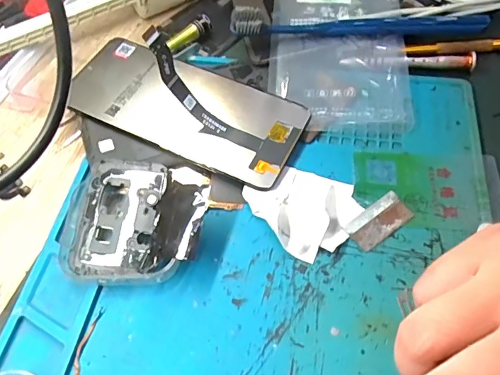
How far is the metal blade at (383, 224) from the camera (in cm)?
25.5
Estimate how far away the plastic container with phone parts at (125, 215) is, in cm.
25.1
